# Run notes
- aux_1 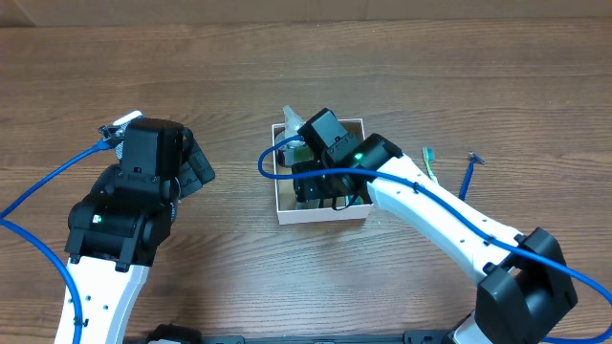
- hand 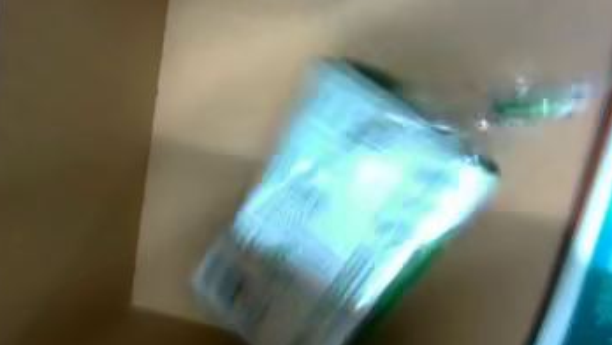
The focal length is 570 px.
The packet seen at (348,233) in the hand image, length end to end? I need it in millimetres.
90 mm
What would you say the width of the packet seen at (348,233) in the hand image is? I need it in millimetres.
54 mm
